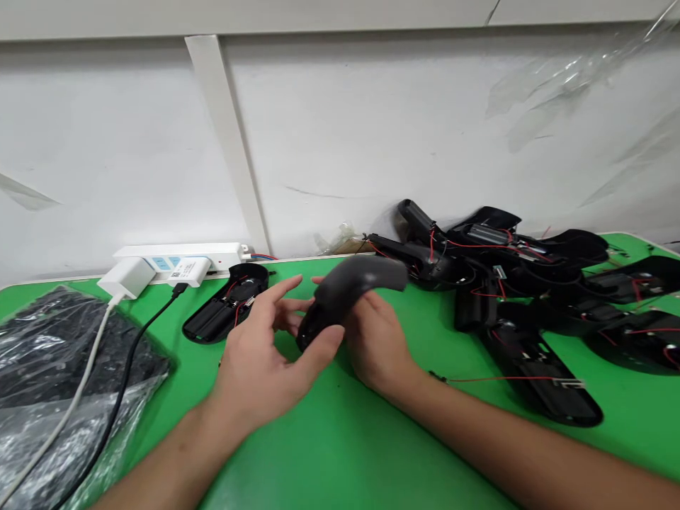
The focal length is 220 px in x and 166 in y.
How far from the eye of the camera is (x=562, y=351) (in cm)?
31.6

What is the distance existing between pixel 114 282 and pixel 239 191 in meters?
0.226

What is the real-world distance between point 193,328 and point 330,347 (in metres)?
0.177

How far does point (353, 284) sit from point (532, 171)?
0.399 metres

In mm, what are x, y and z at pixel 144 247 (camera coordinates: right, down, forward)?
(-301, -16, 300)

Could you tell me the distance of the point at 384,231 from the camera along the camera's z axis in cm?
42.2

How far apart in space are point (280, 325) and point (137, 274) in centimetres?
23.9

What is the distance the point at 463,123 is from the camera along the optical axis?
0.289 meters

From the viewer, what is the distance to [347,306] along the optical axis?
0.185 meters

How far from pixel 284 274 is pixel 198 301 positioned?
0.136 m

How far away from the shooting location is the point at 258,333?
0.540 ft

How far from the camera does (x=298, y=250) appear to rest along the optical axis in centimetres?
41.1

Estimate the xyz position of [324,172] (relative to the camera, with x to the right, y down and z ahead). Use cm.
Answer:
(-2.2, -14.2, 29.0)

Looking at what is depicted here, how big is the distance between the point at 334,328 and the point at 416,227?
241mm

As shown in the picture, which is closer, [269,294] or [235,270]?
[269,294]

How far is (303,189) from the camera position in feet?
0.992

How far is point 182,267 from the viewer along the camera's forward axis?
0.275 metres

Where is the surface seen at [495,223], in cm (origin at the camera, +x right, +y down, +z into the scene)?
(26.1, -7.2, 43.4)

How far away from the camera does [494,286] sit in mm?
313
